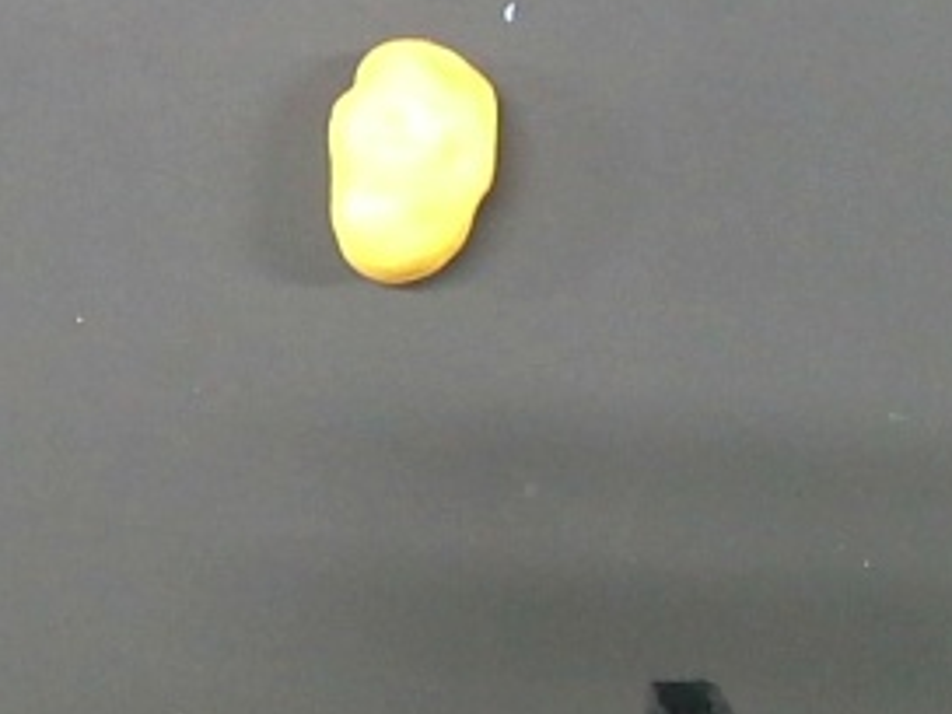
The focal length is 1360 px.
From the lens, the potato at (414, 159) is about 51 cm away.
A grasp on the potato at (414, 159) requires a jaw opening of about 7 cm.
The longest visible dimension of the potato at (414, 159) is 9 cm.
